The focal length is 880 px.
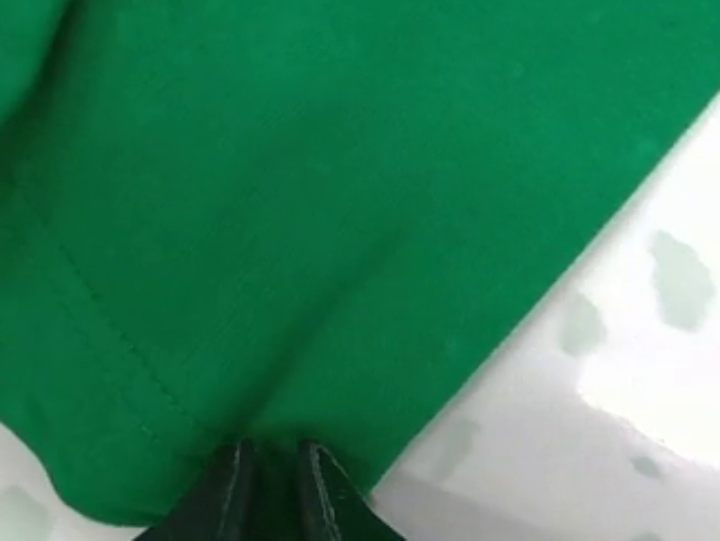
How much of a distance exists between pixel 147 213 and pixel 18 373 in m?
0.04

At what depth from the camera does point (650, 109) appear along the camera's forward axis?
13.7 centimetres

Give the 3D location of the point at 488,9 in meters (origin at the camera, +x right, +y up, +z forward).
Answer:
(0.019, 0.039, 0.139)

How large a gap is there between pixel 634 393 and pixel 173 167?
84mm

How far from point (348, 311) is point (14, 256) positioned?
0.211 feet

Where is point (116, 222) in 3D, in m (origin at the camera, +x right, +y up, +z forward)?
(-0.043, 0.008, 0.153)

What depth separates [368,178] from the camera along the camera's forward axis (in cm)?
14.5

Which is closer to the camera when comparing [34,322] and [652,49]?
[652,49]

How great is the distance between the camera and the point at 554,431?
14.4cm

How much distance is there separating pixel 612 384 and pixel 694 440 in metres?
0.02

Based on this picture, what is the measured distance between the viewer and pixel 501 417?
0.476 ft

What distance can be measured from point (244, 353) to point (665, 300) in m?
0.07

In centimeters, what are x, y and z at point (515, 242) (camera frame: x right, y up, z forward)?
(2.4, 0.4, 14.2)

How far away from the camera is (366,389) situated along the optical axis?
147 millimetres

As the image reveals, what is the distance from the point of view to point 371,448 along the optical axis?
0.15 m

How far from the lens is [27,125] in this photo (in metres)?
0.15

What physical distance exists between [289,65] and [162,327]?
5.0 cm

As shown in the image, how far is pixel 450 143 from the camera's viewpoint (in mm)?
143

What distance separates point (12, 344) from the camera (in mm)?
161

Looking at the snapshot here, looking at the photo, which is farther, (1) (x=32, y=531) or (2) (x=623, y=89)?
(1) (x=32, y=531)

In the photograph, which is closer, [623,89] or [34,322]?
[623,89]
